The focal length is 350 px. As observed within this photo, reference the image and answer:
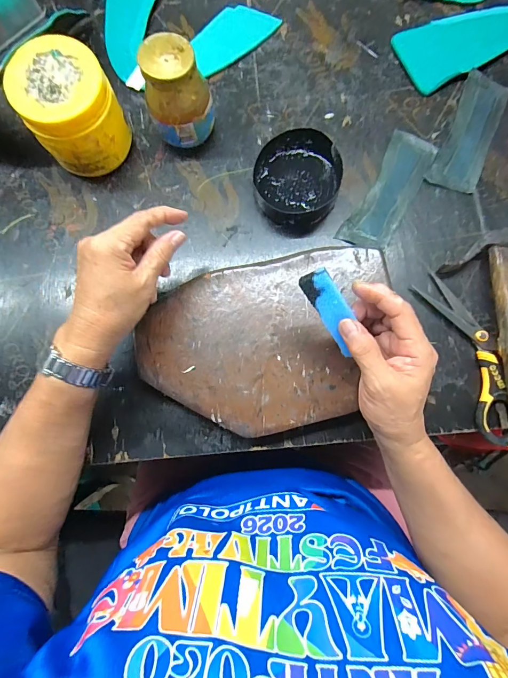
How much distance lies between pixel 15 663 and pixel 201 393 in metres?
0.216

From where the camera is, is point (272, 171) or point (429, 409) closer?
point (429, 409)

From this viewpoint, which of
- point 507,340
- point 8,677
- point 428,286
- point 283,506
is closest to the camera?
point 8,677

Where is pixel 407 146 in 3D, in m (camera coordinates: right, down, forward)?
(0.180, -0.225, 0.409)

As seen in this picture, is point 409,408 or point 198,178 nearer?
point 409,408

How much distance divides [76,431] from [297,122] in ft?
1.359

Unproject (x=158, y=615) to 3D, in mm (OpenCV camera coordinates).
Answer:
(-53, 155, 197)

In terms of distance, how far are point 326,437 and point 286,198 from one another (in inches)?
10.51

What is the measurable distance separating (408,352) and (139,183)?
349 millimetres

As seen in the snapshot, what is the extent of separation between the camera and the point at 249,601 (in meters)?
0.208

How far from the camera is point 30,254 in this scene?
15.70 inches

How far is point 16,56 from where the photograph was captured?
0.328 metres

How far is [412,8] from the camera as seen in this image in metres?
0.441

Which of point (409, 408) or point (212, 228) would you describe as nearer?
point (409, 408)

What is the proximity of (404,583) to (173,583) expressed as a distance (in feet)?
0.467

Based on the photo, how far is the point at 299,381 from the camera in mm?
351

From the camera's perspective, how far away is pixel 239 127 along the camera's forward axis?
1.388 ft

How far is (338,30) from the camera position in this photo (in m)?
0.438

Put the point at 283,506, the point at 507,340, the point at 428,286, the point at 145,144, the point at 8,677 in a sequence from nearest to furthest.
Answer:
the point at 8,677 < the point at 283,506 < the point at 507,340 < the point at 428,286 < the point at 145,144

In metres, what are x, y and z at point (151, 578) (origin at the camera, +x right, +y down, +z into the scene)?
(-0.065, 0.152, 0.223)

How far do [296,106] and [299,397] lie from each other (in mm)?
349

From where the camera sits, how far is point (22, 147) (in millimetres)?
415

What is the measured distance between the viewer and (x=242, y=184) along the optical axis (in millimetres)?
411
